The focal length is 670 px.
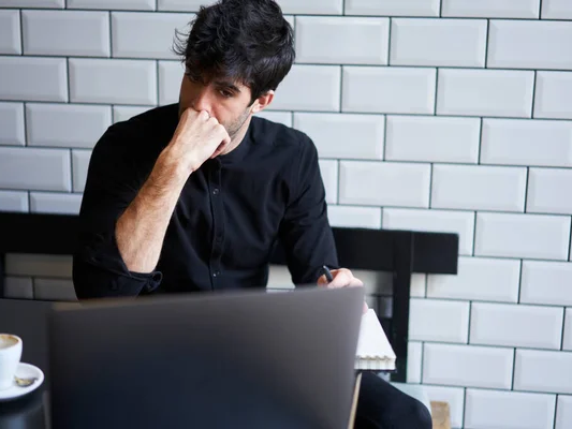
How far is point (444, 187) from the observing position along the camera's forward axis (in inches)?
71.9

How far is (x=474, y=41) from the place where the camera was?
1.76 metres

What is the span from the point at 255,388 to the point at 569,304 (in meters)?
1.45

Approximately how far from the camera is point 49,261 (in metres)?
2.01

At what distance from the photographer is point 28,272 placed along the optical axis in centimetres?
203

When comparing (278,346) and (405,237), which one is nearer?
(278,346)

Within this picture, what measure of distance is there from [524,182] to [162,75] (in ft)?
3.39

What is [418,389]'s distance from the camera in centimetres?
180

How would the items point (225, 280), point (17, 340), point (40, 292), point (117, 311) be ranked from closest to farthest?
point (117, 311), point (17, 340), point (225, 280), point (40, 292)

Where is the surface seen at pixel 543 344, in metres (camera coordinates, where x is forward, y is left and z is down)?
(1.88, -0.72, 0.37)

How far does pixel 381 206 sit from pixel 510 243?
367mm

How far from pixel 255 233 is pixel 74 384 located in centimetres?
106

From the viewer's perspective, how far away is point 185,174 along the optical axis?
1358 mm

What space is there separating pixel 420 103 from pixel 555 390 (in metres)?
0.91

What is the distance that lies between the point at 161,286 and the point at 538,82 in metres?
1.11

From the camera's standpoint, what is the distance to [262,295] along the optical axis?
2.03ft

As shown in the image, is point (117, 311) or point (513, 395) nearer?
point (117, 311)

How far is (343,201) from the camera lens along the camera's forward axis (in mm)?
1868

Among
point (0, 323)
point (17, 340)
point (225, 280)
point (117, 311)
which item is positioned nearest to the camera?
point (117, 311)

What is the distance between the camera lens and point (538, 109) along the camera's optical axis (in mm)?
1780

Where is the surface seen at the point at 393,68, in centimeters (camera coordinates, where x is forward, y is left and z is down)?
(179, -29, -39)

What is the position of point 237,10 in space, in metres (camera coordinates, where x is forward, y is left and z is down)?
(1.46, 0.11, -0.45)
